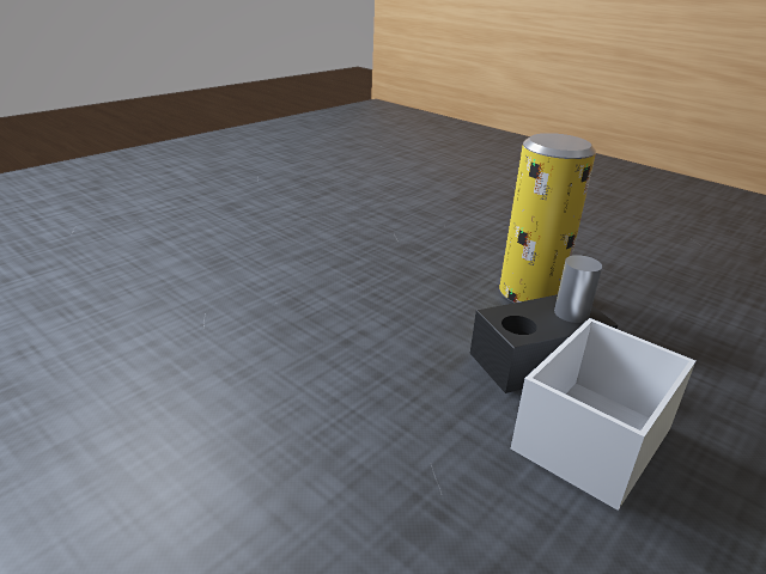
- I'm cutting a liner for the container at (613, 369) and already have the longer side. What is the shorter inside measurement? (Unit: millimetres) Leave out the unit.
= 60
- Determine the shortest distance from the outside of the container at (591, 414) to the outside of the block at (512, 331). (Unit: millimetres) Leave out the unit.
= 6
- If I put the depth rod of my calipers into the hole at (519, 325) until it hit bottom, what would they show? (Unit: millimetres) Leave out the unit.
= 12
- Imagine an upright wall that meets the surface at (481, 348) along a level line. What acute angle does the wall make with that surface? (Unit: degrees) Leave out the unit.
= 0
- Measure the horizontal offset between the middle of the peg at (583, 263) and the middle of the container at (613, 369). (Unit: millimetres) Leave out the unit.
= 83
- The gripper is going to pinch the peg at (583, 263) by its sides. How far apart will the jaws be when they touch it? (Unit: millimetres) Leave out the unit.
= 24
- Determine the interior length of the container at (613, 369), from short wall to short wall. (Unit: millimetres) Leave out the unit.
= 79
